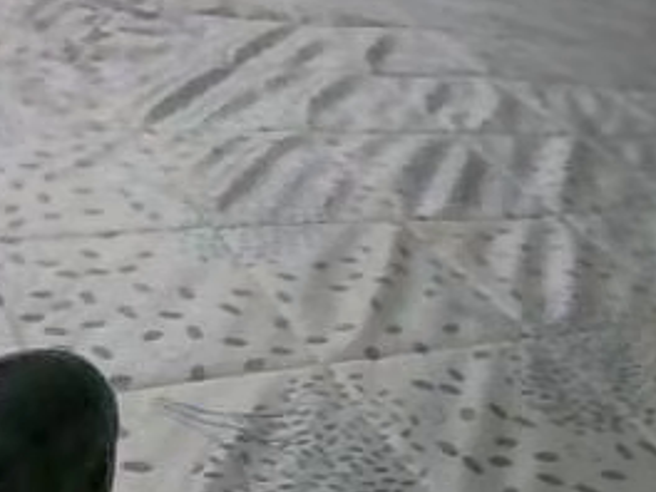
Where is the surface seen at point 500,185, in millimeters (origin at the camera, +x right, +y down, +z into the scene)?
(94, -32, 553)

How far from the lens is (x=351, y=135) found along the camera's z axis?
569 mm

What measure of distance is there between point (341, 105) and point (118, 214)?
21.0 cm

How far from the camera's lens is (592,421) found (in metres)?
0.365

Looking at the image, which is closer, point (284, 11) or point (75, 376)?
point (75, 376)

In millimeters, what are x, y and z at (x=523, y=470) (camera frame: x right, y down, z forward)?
(65, 75, 329)

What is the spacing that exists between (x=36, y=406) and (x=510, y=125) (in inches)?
22.86

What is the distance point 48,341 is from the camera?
0.343 meters

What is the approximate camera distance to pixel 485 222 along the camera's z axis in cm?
50.5

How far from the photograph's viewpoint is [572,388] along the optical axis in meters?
0.383

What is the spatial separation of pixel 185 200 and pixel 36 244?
8.0 centimetres

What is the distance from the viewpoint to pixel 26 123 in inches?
19.60

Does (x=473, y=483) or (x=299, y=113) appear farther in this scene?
(x=299, y=113)

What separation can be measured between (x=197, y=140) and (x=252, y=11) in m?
0.244

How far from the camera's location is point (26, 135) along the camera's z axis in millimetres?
484

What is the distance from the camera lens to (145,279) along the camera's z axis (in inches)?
15.40

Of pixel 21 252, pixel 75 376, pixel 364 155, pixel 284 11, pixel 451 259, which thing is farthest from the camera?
pixel 284 11

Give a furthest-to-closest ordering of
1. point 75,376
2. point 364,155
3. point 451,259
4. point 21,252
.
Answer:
point 364,155
point 451,259
point 21,252
point 75,376

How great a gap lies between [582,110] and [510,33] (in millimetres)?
163

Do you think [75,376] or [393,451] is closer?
[75,376]

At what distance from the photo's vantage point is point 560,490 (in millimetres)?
323

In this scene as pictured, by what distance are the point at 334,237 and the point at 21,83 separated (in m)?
0.197

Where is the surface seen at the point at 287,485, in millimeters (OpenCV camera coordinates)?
(-13, 73, 301)
